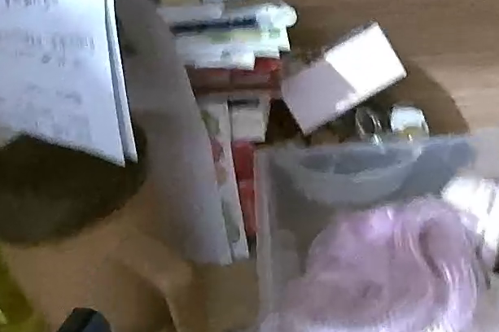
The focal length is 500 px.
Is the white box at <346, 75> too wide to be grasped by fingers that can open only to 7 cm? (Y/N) N.
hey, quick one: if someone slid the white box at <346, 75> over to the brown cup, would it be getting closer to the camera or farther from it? Closer.
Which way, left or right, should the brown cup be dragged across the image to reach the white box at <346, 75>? Right.
